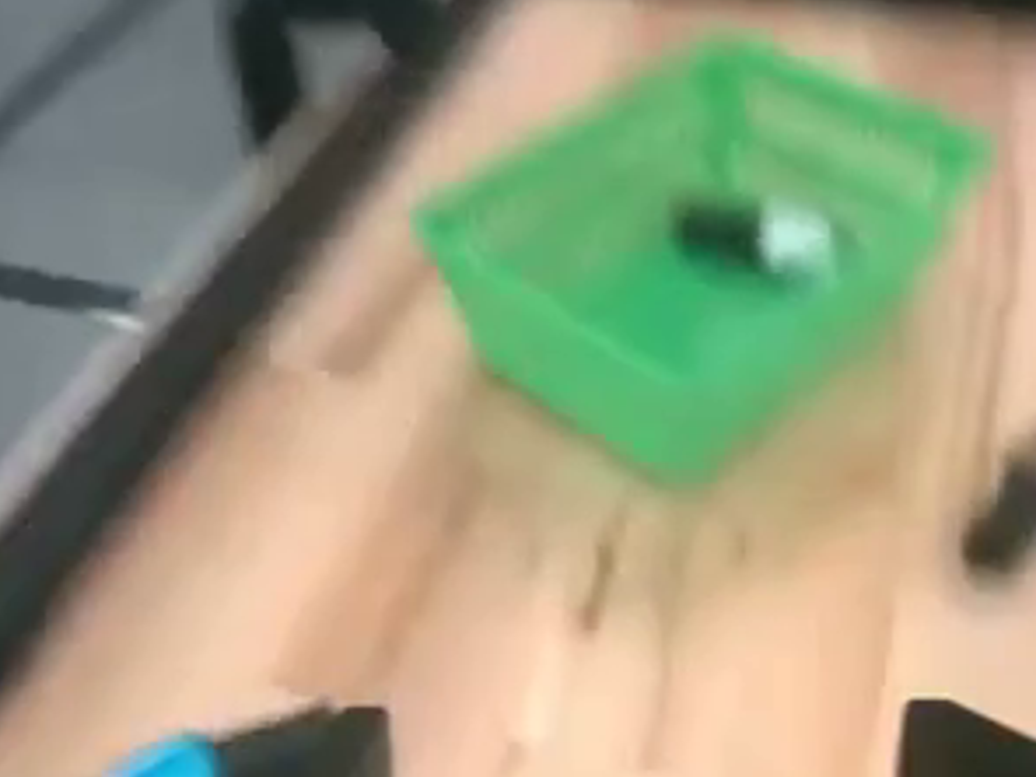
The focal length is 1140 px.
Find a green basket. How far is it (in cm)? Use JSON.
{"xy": [575, 327], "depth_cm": 31.1}
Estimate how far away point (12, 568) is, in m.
0.32
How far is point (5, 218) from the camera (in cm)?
194.2
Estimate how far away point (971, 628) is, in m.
0.31
